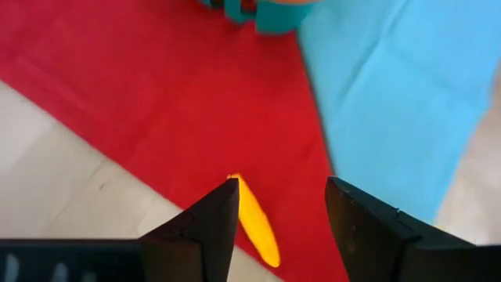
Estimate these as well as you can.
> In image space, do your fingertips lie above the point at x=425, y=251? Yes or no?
yes
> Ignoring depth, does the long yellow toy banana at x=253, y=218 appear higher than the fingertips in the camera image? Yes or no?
no
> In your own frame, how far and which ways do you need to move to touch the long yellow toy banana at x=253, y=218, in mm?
10 mm left; 53 mm down; 51 mm forward
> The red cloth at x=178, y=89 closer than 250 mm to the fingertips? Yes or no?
yes
